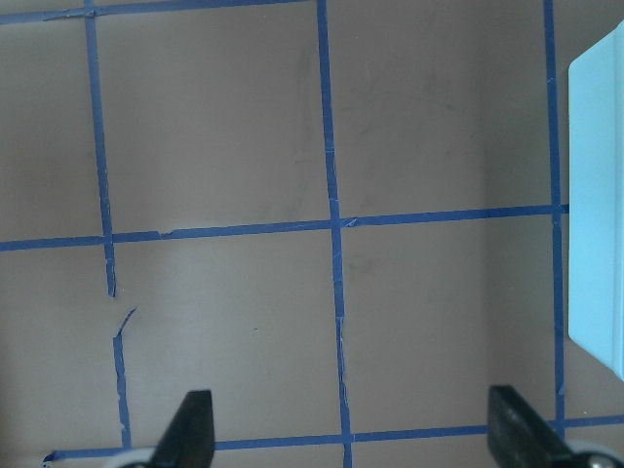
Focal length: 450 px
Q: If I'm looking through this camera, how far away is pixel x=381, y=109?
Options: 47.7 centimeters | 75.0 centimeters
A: 47.7 centimeters
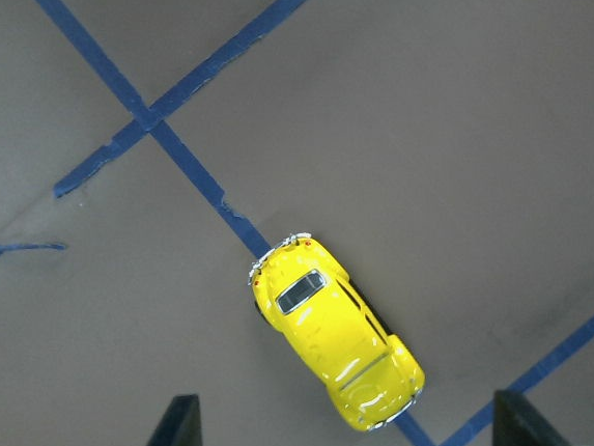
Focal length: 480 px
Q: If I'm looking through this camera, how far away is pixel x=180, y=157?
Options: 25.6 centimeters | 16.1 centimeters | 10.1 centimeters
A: 25.6 centimeters
